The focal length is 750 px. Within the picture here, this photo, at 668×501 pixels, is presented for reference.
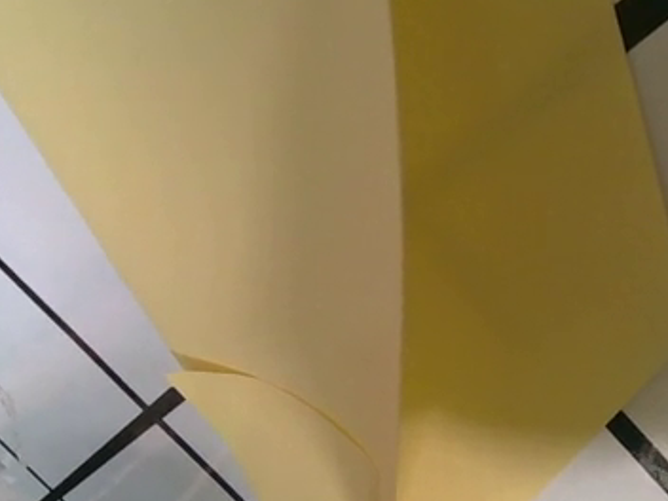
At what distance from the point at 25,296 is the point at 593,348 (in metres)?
0.126

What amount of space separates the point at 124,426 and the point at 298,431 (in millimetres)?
65

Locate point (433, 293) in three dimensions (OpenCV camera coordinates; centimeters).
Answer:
(1.2, 0.5, 9.3)

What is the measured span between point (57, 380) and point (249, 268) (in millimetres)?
95

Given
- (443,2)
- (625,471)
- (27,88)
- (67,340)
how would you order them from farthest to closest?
1. (67,340)
2. (27,88)
3. (625,471)
4. (443,2)

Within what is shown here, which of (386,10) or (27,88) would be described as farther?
(27,88)

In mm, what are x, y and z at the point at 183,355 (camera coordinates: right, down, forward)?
(-29, 20, 143)

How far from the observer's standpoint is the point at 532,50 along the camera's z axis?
7.1 cm

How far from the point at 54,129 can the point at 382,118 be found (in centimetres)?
6.4

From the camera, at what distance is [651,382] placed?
87 mm

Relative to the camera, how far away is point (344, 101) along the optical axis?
0.086m

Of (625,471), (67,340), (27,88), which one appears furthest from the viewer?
(67,340)

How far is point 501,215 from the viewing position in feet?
0.269

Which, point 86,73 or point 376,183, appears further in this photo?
point 86,73

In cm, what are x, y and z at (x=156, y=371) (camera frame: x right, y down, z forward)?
(-3.6, 2.5, 15.3)

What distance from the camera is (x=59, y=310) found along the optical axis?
0.162 m

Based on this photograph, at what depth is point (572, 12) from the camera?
68 mm

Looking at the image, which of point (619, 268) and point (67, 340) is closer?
point (619, 268)

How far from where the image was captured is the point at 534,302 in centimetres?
8.7

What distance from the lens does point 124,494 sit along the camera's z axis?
0.679 feet

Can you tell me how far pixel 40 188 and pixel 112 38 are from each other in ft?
0.149

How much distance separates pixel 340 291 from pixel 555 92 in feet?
0.145

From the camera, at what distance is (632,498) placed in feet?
0.324
